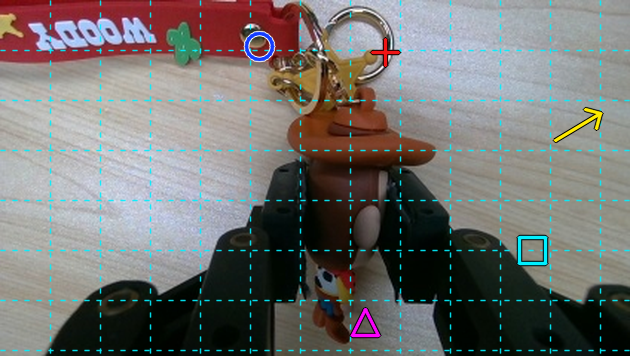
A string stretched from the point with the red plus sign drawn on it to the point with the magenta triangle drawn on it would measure 9cm.
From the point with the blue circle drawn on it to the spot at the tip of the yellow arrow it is 11cm.
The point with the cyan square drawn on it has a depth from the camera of 11cm.
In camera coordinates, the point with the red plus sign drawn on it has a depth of 10cm.
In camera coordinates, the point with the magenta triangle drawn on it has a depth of 11cm.
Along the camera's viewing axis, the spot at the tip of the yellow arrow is 10cm out.
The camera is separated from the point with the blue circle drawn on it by 10cm.
